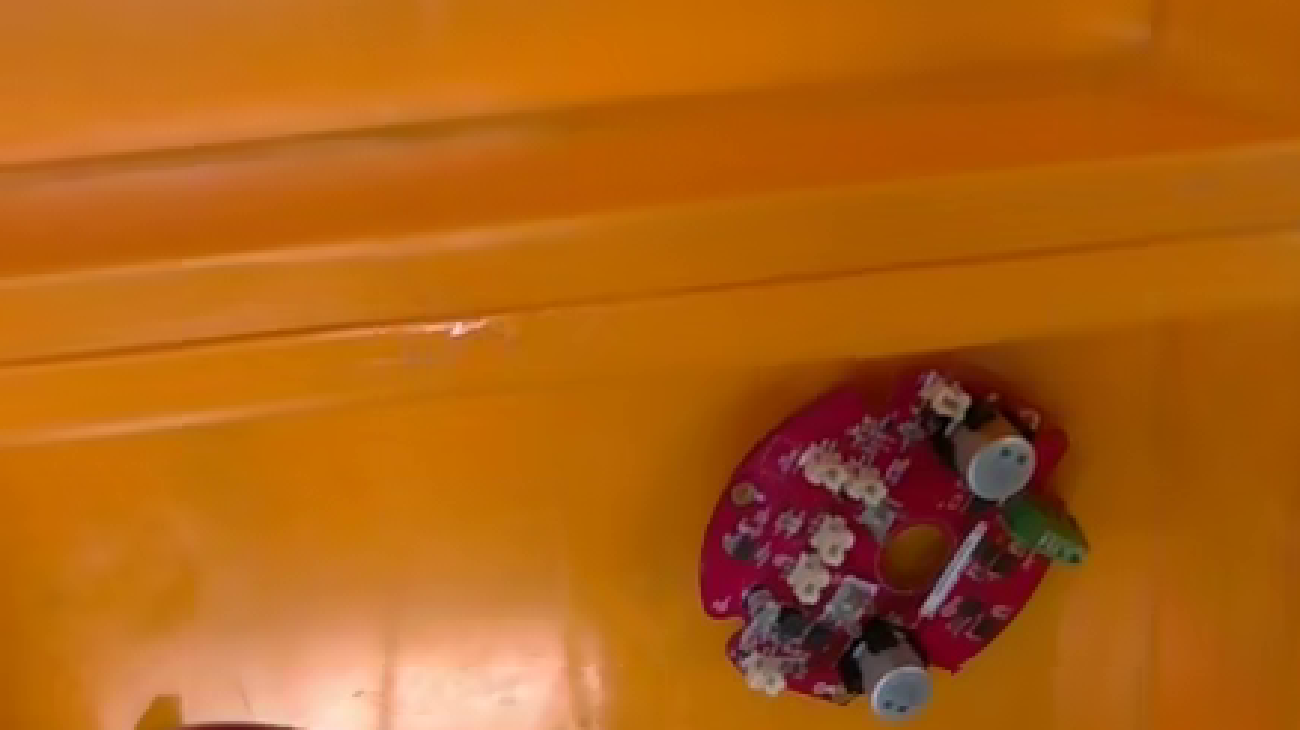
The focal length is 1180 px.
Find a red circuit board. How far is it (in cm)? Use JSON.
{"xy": [809, 534], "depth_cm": 27.1}
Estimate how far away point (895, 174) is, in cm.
19.8
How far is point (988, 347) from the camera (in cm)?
27.2
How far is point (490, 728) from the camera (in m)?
0.295
